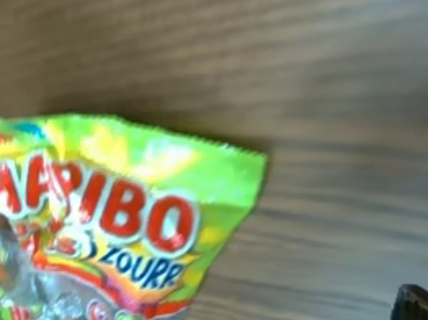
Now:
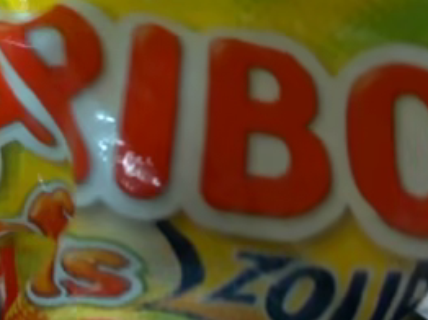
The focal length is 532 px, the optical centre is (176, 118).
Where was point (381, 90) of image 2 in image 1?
[165, 204]
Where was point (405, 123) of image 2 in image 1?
[170, 215]
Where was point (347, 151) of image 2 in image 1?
[144, 225]
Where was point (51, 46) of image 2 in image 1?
[65, 176]
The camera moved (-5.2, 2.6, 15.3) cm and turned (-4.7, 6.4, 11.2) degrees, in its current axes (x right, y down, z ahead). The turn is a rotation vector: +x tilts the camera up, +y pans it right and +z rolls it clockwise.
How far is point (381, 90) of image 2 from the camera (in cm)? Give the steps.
Same point in image 1: (165, 204)
Lens distortion: small
Corrected for the turn = (165, 204) rotated by (4.7, -6.4, -11.2) degrees = (119, 167)
Disparity in x = 119 - 381 = -262 px
Pixels from centre = 119 - 176 = -57 px
Depth = (focal length * move right - pixels from centre * move ahead) / disparity = (532 * (-5.2) - (-57) * 15.3) / (-262) = (-2766.4 - (-872.1)) / (-262) = -1894.3 / (-262) = 7.2 cm
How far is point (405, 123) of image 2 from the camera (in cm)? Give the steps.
Same point in image 1: (170, 215)
Lens distortion: small
Corrected for the turn = (170, 215) rotated by (4.7, -6.4, -11.2) degrees = (126, 176)
Disparity in x = 126 - 405 = -279 px
Pixels from centre = 126 - 176 = -50 px
Depth = (focal length * move right - pixels from centre * move ahead) / disparity = (532 * (-5.2) - (-50) * 15.3) / (-279) = (-2766.4 - (-765)) / (-279) = -2001.4 / (-279) = 7.2 cm
